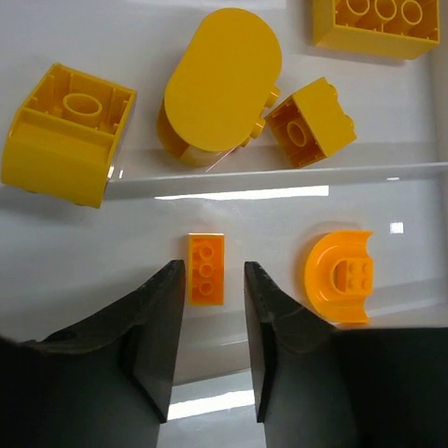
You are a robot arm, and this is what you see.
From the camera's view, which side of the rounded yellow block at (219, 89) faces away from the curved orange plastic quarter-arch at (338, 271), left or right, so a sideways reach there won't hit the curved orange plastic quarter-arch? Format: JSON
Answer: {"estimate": "left"}
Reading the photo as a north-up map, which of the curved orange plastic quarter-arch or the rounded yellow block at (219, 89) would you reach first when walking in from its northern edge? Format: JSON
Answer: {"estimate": "the rounded yellow block"}
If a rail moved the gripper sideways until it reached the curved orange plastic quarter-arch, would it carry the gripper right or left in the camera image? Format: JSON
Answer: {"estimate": "right"}
